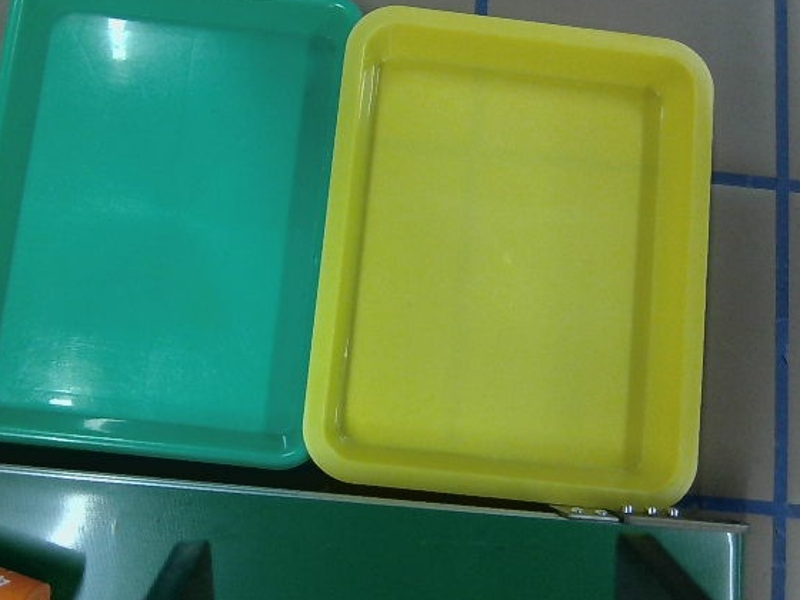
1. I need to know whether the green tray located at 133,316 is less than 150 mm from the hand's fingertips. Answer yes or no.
No.
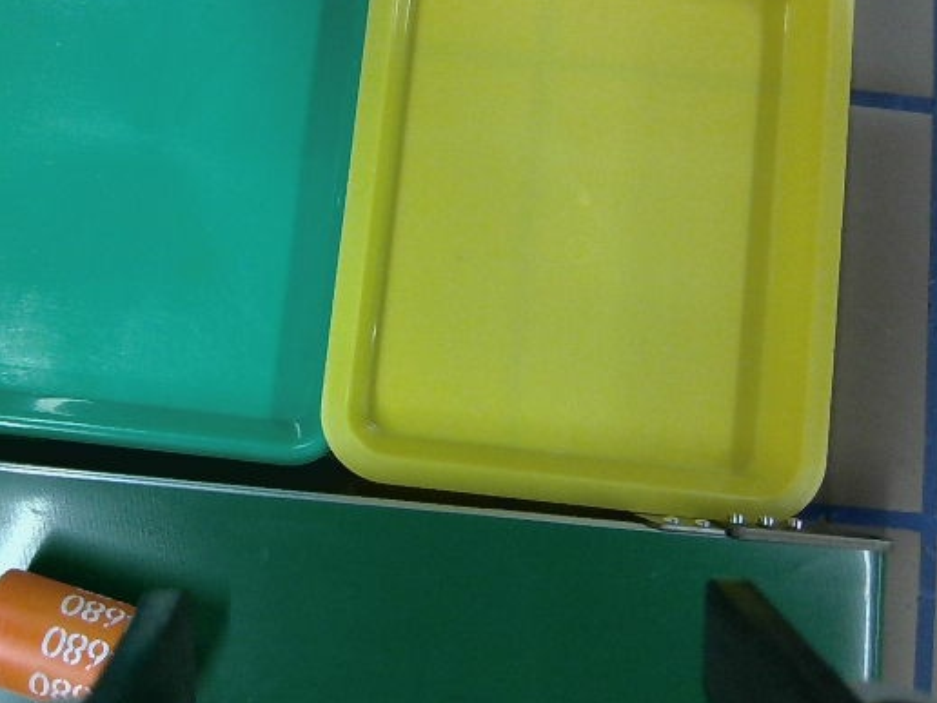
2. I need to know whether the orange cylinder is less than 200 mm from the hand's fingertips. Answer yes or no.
No.
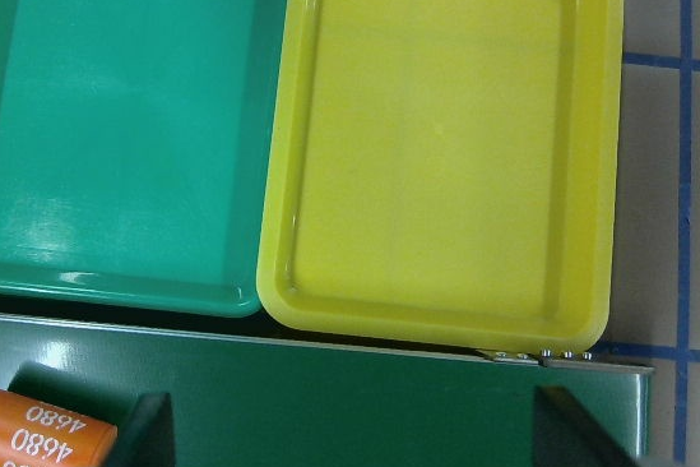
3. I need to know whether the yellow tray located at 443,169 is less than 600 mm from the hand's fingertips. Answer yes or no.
Yes.
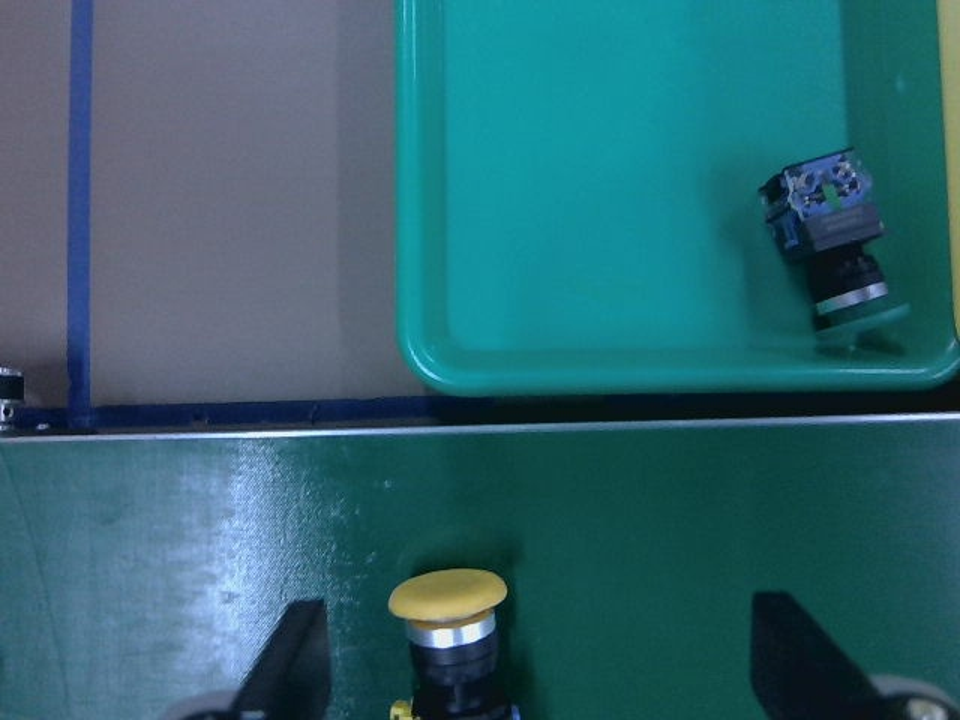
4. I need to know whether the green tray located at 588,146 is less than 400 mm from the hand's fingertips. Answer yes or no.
Yes.
